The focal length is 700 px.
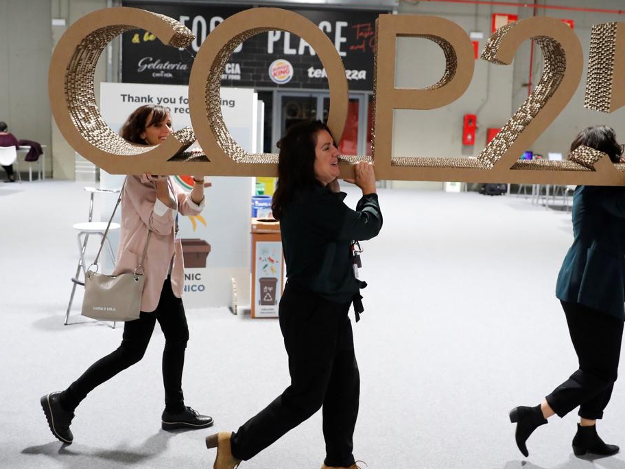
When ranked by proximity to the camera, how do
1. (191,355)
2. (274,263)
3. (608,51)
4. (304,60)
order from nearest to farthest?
(608,51) → (191,355) → (274,263) → (304,60)

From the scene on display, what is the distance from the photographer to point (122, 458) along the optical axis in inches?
114

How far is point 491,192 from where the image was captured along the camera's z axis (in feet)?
46.5

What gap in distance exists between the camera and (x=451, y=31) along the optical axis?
201cm

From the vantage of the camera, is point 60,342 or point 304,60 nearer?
point 60,342

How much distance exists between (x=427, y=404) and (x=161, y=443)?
1.31 meters

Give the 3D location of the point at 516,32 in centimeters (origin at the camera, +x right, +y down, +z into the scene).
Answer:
(59, -58, 198)

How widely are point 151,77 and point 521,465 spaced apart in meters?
12.8

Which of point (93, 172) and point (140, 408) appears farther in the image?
point (93, 172)

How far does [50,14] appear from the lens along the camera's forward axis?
48.1 ft

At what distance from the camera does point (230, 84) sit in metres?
14.3

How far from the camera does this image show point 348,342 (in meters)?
2.39

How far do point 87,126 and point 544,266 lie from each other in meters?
5.81

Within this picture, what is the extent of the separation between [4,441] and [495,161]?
235 cm

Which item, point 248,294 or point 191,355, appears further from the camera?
point 248,294

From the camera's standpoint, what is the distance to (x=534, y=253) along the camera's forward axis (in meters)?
7.78

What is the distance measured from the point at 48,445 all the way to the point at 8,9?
13847 millimetres

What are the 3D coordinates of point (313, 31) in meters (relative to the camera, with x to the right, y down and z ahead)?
(0.00, -0.58, 2.01)

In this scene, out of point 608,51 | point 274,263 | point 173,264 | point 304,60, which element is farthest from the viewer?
point 304,60

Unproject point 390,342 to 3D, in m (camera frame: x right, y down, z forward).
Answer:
(0.50, 0.70, 4.47)

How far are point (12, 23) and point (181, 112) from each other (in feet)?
38.0

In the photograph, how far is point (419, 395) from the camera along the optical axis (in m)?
3.59

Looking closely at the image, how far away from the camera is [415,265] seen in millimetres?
6907
